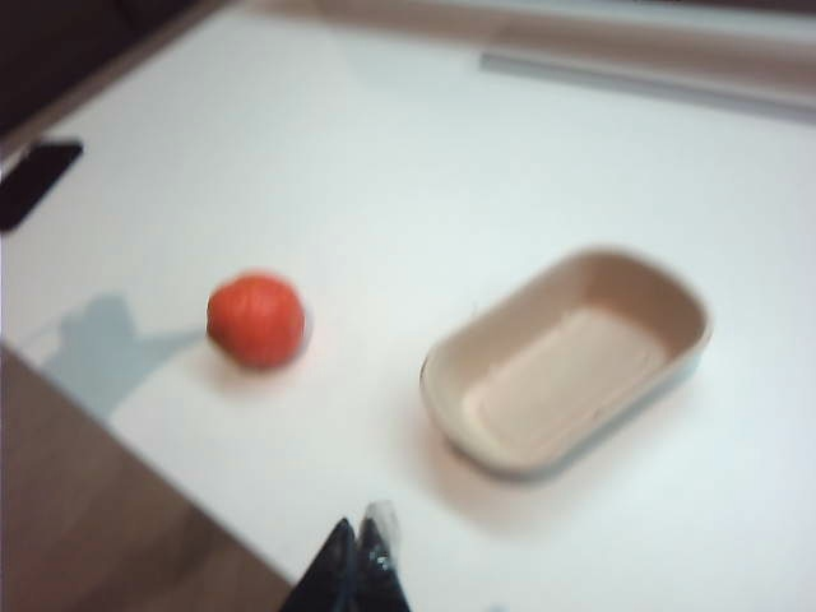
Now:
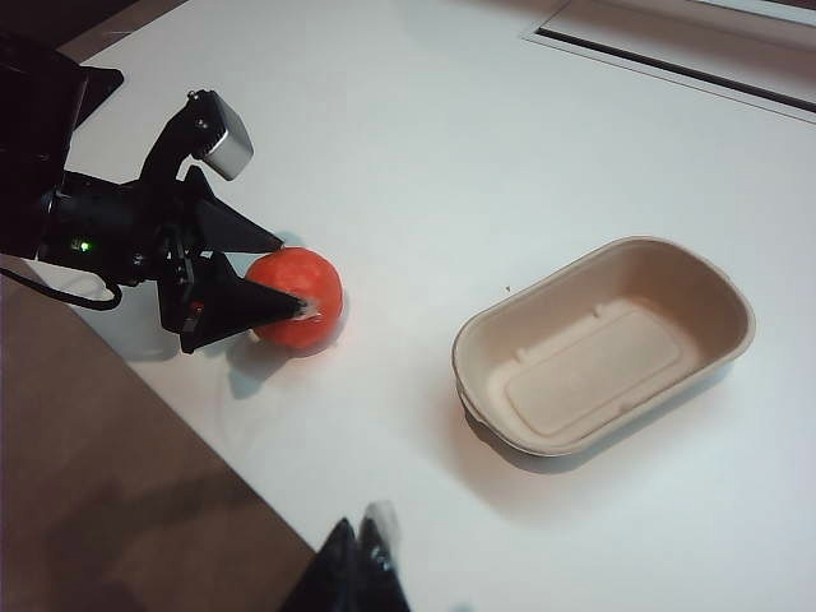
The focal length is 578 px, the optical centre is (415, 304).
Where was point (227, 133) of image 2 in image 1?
moved
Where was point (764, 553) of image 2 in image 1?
[747, 546]
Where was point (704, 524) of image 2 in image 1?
[685, 522]
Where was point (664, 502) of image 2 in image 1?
[644, 504]
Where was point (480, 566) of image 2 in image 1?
[467, 589]
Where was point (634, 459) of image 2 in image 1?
[611, 464]
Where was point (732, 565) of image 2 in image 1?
[716, 561]
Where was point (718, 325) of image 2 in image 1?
[679, 322]
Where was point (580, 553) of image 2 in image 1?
[566, 565]
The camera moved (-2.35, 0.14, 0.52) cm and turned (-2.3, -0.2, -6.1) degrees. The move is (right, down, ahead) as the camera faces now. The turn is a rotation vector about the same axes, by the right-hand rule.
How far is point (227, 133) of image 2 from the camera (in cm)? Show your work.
Match in image 1: it moved, so can't triangulate
Estimated depth ≈ 32.4 cm
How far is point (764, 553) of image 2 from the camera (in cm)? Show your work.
Match in image 1: (747, 546)
Lens distortion: small
With the camera's turn undone = (747, 546) rotated by (2.3, 0.2, 6.1) degrees = (718, 553)
Parallax in x = 718 − 764 = -46 px
Pixels from centre = 718 − 415 = 303 px
Depth = (focal length × move right − pixels from centre × move ahead) ÷ parallax = (578 × (-2.35) − 303 × 0.52) ÷ (-46) = (-1358.3 − 157.56) ÷ (-46) = -1515.86 ÷ (-46) = 33.0 cm
